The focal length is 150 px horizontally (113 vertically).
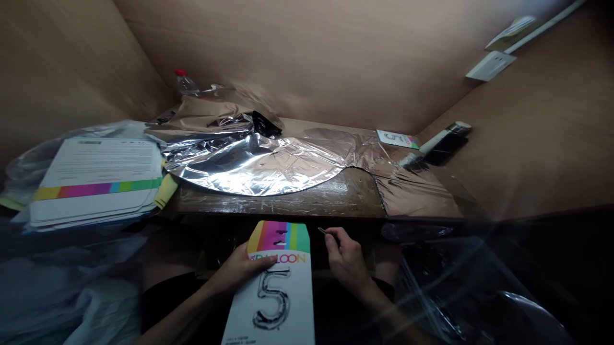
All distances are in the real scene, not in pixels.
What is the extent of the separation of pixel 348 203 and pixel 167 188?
1.449 ft

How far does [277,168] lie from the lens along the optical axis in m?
0.472

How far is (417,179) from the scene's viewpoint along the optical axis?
56.1 centimetres

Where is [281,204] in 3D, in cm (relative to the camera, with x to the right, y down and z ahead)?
(-7.6, 11.3, 39.2)

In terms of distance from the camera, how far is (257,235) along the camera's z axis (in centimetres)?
33.5

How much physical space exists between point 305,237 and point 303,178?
0.680 feet

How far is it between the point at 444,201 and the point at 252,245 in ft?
2.032

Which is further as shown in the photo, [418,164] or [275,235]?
[418,164]

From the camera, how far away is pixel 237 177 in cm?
41.9

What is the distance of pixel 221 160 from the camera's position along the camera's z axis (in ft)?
1.394

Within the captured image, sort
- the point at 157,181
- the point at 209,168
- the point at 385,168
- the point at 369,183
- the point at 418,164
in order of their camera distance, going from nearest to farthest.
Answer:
1. the point at 157,181
2. the point at 209,168
3. the point at 369,183
4. the point at 385,168
5. the point at 418,164

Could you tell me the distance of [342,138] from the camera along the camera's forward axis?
2.154 ft

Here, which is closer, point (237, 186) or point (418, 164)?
point (237, 186)

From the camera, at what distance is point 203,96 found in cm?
51.1

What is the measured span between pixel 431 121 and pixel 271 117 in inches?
30.10

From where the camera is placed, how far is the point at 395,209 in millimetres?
448

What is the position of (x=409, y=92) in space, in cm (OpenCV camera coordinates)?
(41.0, -43.3, 62.5)

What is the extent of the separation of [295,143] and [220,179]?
0.300m

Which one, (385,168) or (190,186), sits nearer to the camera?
(190,186)

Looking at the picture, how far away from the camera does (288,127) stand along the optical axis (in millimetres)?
657

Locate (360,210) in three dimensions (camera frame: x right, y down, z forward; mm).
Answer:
(141, 147, 425)

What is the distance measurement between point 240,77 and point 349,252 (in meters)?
0.785

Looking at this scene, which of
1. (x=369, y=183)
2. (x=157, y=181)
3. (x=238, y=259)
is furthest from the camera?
(x=369, y=183)
